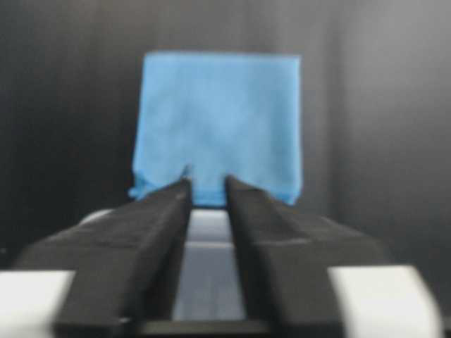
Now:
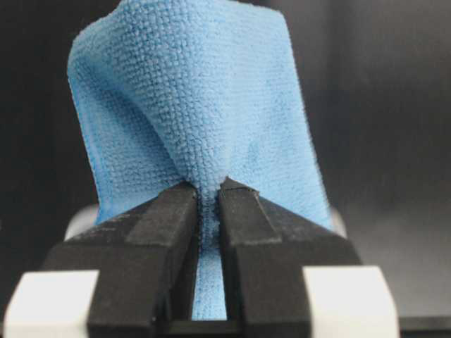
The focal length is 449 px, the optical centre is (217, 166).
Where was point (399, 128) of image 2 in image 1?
[395, 185]
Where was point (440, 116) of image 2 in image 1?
[430, 177]
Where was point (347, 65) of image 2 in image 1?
[345, 131]
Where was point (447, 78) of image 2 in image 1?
[433, 146]
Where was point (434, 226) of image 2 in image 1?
[438, 279]
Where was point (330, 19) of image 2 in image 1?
[329, 95]
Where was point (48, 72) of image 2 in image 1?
[87, 120]
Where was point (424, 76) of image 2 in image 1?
[412, 143]
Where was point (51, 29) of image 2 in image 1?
[96, 89]
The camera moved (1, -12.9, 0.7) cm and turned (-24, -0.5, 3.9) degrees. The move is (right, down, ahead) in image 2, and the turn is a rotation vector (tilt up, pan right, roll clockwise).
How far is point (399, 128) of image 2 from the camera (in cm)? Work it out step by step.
Match in image 1: (395, 185)
Lens distortion: small
Without the rotation = (395, 185) rotated by (24, 0.5, -3.9) degrees = (408, -26)
Disparity in y = -26 - 128 = -154 px
Pixels from centre = -26 - 166 = -192 px
Depth = (focal length × move down - pixels from centre × move ahead) / disparity = (449 × (-12.9) - (-192) × 0.7) / (-154) = (-5792.1 - (-134.4)) / (-154) = -5657.7 / (-154) = 36.7 cm
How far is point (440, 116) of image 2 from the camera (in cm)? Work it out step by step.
Match in image 1: (430, 177)
Lens distortion: small
Without the rotation = (430, 177) rotated by (24, 0.5, -3.9) degrees = (448, -38)
Disparity in y = -38 - 116 = -154 px
Pixels from centre = -38 - 166 = -204 px
Depth = (focal length × move down - pixels from centre × move ahead) / disparity = (449 × (-12.9) - (-204) × 0.7) / (-154) = (-5792.1 - (-142.8)) / (-154) = -5649.3 / (-154) = 36.7 cm
